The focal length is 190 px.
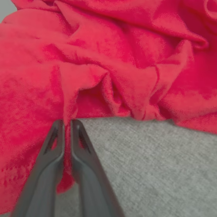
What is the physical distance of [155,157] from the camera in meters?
0.091

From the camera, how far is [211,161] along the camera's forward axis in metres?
0.095

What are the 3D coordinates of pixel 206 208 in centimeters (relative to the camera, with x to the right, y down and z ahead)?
(4.0, 4.2, 8.8)

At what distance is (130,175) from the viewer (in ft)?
0.285

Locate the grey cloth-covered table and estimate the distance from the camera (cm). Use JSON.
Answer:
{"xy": [194, 192], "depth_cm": 8.9}

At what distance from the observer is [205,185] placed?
9.1cm

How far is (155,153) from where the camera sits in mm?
92

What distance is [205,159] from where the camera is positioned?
9.5 cm

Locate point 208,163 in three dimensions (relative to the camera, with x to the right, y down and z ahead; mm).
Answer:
(43, 24, 94)

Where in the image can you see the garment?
(107, 59)

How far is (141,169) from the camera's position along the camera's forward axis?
89 mm

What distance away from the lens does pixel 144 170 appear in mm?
89
